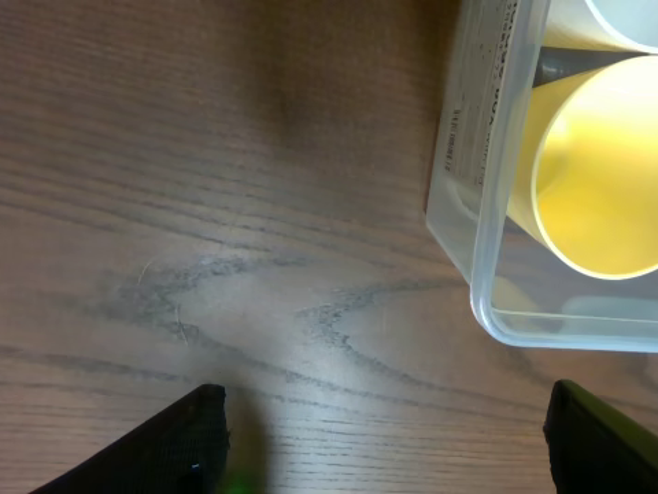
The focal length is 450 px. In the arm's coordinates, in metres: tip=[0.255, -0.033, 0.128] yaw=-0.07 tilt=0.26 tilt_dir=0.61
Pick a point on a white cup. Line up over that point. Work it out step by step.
White cup: pixel (653, 26)
Where the gripper would land: (320, 233)
Gap right in the image ≈ 0.101 m
Gap up in the image ≈ 0.087 m
Image right, in the arm's axes = (cos(yaw), sin(yaw)) = (cos(-0.07), sin(-0.07)) = (0.998, -0.070)
Image up, in the arm's axes = (-sin(yaw), cos(yaw)) = (0.070, 0.998)
Move = gap right × image right + gap up × image up = 0.101 × (0.998, -0.070) + 0.087 × (0.070, 0.998) = (0.107, 0.080) m
New position = tip + move = (0.255, -0.033) + (0.107, 0.080) = (0.362, 0.047) m
Distance to move = √(0.107² + 0.080²) = 0.134 m
Lined up to begin with (within 0.02 m)? 0.134 ≥ 0.02, so no
